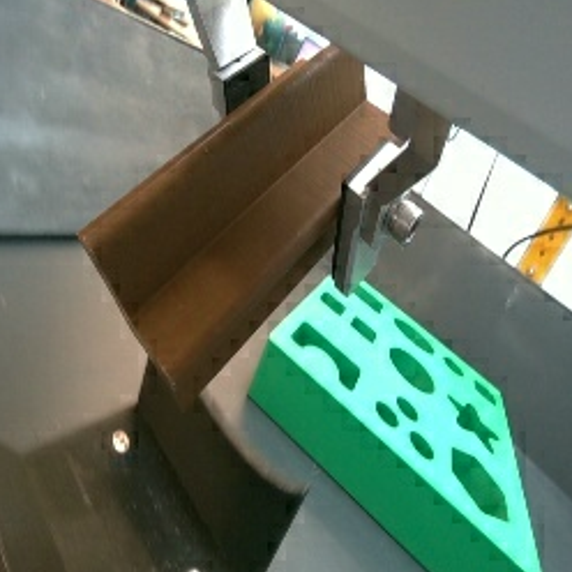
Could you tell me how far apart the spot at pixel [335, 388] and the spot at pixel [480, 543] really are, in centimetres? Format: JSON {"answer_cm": 12.7}
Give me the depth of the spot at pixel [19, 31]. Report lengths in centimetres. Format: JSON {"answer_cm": 32.7}
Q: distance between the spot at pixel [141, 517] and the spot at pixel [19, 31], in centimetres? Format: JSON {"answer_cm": 34.7}
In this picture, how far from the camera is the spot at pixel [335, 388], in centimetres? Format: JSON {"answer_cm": 28.6}
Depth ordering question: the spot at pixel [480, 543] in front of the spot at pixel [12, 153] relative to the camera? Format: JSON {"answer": true}
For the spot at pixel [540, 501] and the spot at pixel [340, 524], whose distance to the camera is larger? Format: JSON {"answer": "spot at pixel [540, 501]"}
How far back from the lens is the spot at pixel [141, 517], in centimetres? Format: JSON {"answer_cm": 19.7}
